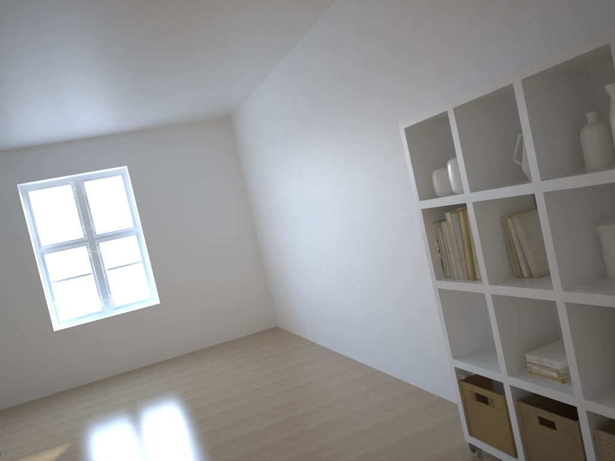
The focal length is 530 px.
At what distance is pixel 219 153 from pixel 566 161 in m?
5.33

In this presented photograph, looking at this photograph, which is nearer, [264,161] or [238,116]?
[264,161]

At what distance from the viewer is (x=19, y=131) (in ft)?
17.2

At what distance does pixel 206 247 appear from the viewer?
6720 mm

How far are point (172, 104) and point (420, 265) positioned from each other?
3.38 m

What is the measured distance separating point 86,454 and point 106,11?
3.10 m

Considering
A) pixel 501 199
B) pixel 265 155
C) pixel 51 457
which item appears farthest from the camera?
pixel 265 155

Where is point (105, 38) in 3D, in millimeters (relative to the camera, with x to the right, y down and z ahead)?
(-1307, -1296, 3445)

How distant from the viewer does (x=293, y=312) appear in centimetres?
620

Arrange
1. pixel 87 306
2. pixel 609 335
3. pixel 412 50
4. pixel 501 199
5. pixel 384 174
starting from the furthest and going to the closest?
pixel 87 306 → pixel 384 174 → pixel 412 50 → pixel 501 199 → pixel 609 335

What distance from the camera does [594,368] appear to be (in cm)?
198

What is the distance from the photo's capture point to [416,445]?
2.99 metres

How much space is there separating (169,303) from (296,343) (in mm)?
1745

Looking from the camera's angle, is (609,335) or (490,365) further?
(490,365)

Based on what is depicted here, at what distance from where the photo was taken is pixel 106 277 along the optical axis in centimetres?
651

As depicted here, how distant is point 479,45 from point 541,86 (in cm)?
71

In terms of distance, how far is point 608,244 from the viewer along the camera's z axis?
193 cm

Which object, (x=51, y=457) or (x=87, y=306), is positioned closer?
(x=51, y=457)

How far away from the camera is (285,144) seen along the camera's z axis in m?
5.21

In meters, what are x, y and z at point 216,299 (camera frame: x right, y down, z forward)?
(-1.15, 0.76, 6.75)

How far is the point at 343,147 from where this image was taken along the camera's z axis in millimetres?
4076

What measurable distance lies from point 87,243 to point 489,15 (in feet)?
17.8

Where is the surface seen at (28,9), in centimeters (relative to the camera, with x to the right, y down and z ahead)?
(-148, -122, 283)
